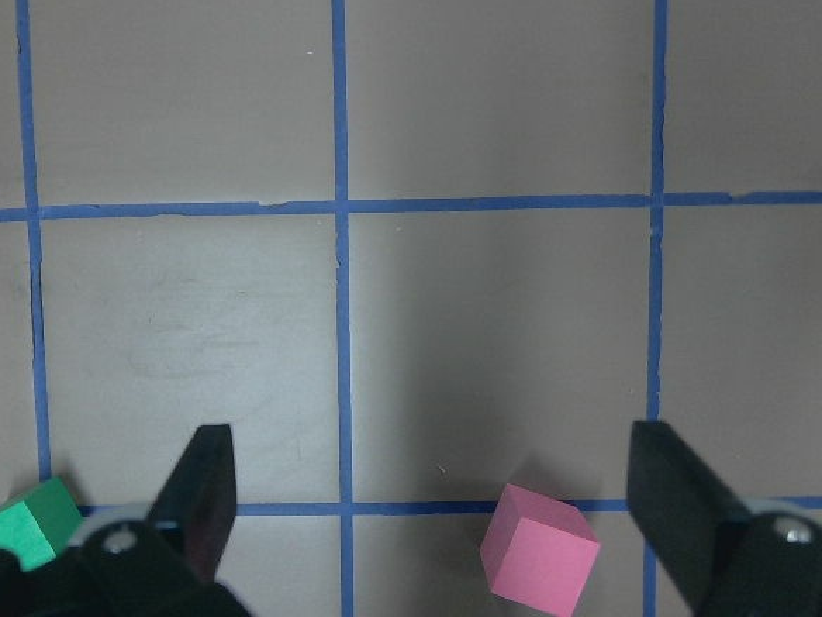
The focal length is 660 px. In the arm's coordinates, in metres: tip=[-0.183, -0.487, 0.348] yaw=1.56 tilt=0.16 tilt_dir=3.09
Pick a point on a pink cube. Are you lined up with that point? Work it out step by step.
Pink cube: at (538, 547)
Spot straight below the gripper: (406, 304)
Gap right in the picture ≈ 0.089 m
Gap up in the picture ≈ -0.167 m
Picture right, in the arm's axes = (cos(yaw), sin(yaw)) = (cos(1.56), sin(1.56)) = (0.011, 1.000)
Picture up, in the arm's axes = (-sin(yaw), cos(yaw)) = (-1.000, 0.011)
Move = gap right × picture right + gap up × picture up = 0.089 × (0.011, 1.000) + (-0.167) × (-1.000, 0.011) = (0.168, 0.087) m
Target = tip + move = (-0.183, -0.487) + (0.168, 0.087) = (-0.015, -0.400) m
Length of the move = √(0.168² + 0.087²) = 0.189 m
Lined up (within 0.02 m)? 0.189 ≥ 0.02, so no
